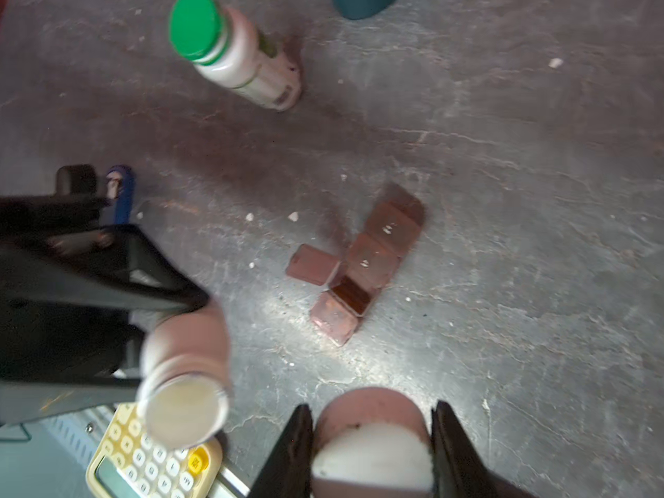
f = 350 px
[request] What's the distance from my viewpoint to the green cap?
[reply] I'd say 22.7 cm.
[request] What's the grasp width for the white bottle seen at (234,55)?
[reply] 4.8 cm wide.
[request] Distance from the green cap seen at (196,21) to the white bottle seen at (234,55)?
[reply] I'd say 2.8 cm.
